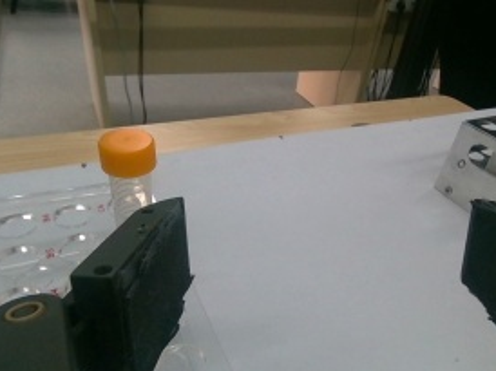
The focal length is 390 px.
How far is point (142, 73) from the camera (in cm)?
140.0
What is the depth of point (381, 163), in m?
0.421
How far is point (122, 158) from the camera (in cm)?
14.7
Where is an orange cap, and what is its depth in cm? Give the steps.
Pixel: (127, 143)
Endpoints: (100, 152), (154, 152)
Size in pixels = 154 − 100 = 54 px
True size ≈ 2.0 cm
Depth = focal length × true size / size in pixels = 390 × 2.0 / 54 = 14.4 cm
